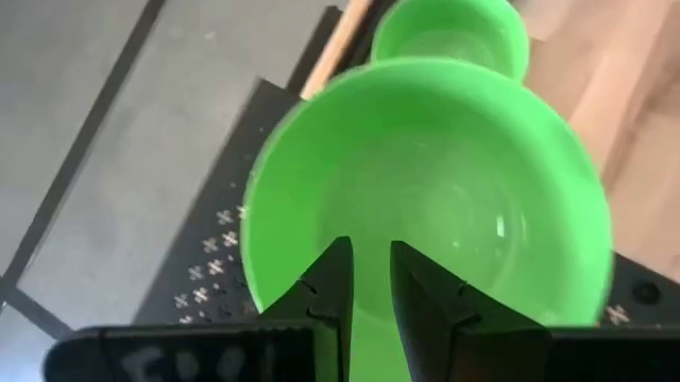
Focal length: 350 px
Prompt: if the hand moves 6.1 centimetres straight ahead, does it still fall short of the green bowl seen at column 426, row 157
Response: no

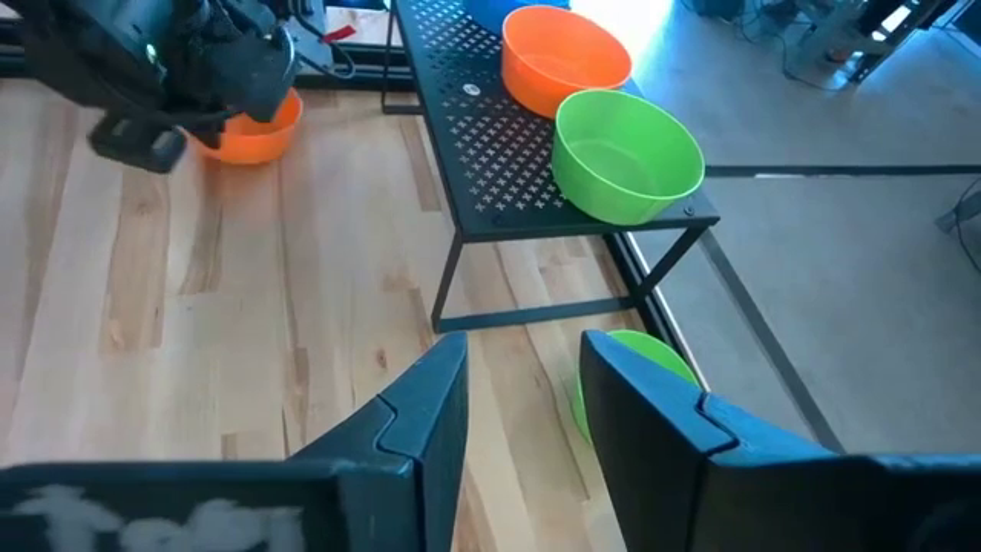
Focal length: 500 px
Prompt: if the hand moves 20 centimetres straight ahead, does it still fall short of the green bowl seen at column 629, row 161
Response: yes

